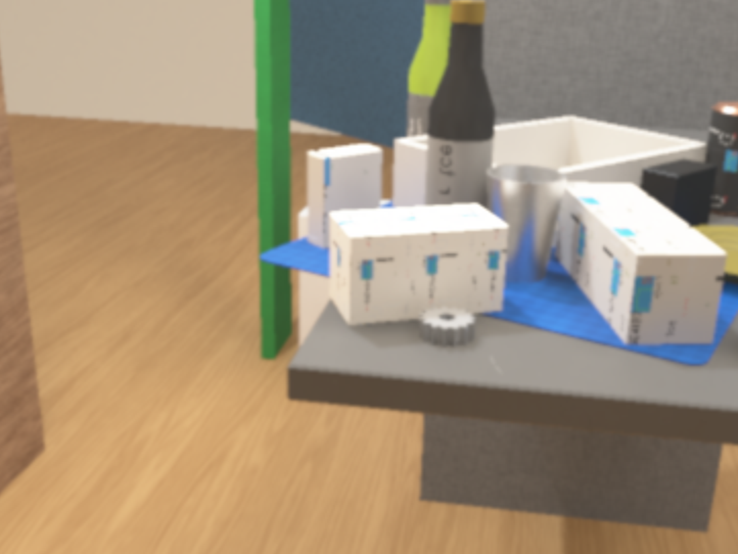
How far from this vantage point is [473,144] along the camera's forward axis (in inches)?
29.90

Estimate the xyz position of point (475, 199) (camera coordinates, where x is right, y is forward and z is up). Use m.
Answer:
(0.095, 0.779, 0.069)

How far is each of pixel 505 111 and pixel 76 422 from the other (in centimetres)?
128.1

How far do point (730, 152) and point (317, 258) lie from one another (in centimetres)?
48.9

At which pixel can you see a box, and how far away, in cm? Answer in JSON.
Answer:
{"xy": [416, 262], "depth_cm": 66.4}

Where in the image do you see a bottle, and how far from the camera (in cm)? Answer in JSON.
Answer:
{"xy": [460, 117], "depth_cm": 75.1}

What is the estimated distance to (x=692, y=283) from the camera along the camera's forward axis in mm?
629

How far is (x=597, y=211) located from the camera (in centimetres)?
71.9

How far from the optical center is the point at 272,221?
7.650 feet

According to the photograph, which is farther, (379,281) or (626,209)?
(626,209)

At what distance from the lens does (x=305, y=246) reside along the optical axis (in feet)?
2.77

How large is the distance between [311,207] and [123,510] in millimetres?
1198

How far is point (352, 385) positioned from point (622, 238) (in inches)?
9.10

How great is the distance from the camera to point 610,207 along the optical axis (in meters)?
0.73

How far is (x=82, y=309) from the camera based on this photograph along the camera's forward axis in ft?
9.15

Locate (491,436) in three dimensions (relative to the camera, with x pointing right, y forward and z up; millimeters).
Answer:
(248, 1773, -322)

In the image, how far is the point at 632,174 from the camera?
912 millimetres
